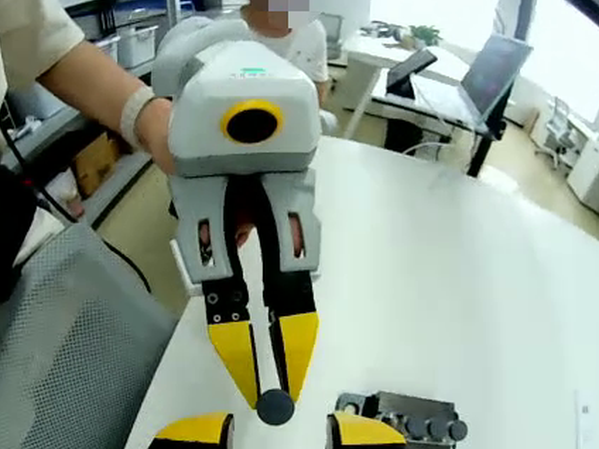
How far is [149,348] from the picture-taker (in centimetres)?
27.9

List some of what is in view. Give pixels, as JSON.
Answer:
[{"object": "grey mesh chair", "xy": [44, 380]}]

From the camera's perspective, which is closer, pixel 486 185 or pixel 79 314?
pixel 79 314

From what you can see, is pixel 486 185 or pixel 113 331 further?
pixel 486 185

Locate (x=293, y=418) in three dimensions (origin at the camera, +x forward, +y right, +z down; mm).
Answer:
(235, -3, 178)

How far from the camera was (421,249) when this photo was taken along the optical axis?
16.21 inches

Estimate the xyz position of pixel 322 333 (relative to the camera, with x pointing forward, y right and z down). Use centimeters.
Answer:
(30.3, 2.6, 11.5)

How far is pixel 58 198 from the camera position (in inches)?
41.29

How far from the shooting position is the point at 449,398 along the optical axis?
257mm

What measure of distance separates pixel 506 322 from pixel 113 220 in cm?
166.4

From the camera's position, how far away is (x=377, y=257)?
390 millimetres

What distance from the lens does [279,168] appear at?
161 millimetres

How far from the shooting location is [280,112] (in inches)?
4.66

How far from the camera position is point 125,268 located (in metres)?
0.256

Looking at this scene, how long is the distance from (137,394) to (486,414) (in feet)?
1.326

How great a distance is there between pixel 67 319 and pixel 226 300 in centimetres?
18.6

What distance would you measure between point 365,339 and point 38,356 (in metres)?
0.329

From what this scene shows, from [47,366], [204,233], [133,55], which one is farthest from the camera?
[133,55]
